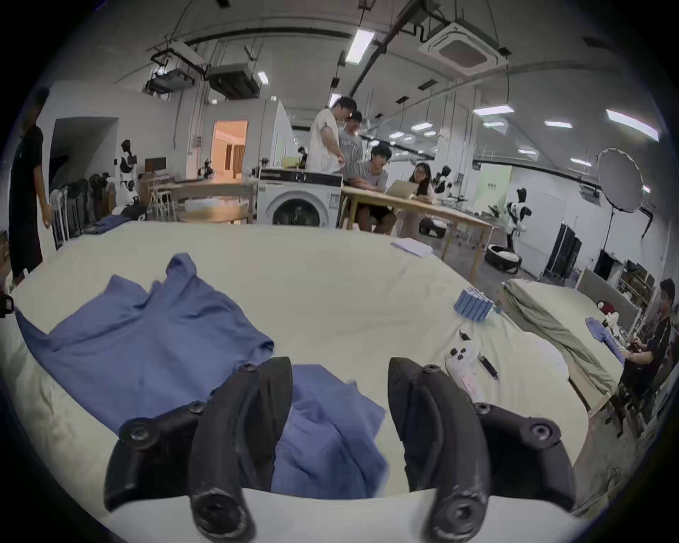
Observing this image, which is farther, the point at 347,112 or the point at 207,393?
the point at 347,112

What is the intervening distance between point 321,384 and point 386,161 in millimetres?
2301

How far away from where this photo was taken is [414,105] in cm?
554.4

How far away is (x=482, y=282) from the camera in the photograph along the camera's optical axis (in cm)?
220.7

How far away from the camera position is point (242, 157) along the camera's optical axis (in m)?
4.996

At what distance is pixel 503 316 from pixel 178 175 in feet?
22.040

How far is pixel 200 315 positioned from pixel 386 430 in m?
0.352

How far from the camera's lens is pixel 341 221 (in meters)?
1.537

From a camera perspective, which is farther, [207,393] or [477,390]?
[477,390]

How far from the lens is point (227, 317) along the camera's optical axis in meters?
0.309

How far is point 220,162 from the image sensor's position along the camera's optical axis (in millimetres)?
4921

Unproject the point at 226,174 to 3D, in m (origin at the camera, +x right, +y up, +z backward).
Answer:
(-3.500, 3.014, -5.130)

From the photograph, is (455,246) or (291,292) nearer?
(291,292)

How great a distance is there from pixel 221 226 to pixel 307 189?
661 millimetres

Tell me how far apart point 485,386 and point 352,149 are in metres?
2.358

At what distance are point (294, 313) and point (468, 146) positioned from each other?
24.046ft

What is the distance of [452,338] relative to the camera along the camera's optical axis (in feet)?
1.217

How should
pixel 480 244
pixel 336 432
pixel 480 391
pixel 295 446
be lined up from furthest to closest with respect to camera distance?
pixel 480 244
pixel 480 391
pixel 336 432
pixel 295 446

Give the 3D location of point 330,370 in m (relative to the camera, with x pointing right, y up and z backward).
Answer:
(-0.013, -0.147, -0.275)

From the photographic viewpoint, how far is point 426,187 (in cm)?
212.2

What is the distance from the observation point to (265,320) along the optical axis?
345mm

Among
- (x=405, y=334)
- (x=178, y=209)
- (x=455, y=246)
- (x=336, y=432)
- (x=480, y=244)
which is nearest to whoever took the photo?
(x=336, y=432)

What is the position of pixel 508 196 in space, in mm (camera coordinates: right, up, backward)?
(3618, 1609, -3110)
